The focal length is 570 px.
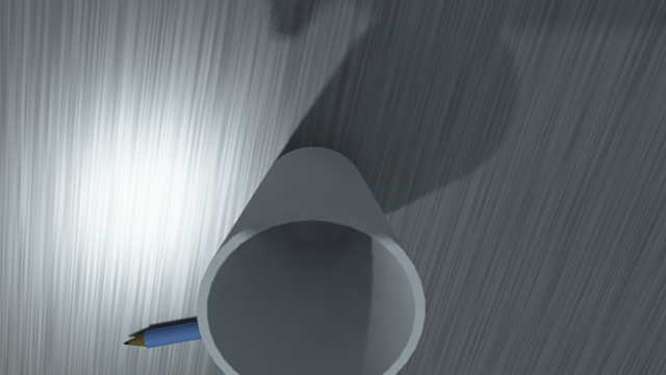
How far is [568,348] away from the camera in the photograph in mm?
294

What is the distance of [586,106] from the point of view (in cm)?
24.9

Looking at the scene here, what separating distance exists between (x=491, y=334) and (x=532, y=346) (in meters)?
0.02

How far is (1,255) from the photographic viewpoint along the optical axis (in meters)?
0.27

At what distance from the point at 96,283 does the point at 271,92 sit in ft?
0.42

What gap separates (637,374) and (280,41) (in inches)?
9.87

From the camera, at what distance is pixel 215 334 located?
17.6 cm

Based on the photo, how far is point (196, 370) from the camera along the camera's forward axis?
0.29 m

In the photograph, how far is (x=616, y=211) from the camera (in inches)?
10.51

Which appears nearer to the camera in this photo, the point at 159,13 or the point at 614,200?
the point at 159,13

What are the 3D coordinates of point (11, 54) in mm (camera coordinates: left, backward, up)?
(132, -235, 55)

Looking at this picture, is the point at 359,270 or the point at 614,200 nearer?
the point at 359,270

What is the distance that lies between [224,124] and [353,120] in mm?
56

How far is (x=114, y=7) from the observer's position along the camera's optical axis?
229mm

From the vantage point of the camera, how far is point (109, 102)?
0.24 m

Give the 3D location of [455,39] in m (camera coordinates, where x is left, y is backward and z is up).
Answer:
(-0.051, -0.237, 0.062)

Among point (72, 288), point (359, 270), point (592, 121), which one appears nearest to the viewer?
point (359, 270)

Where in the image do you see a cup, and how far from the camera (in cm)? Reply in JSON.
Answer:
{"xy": [311, 278], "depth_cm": 23.9}
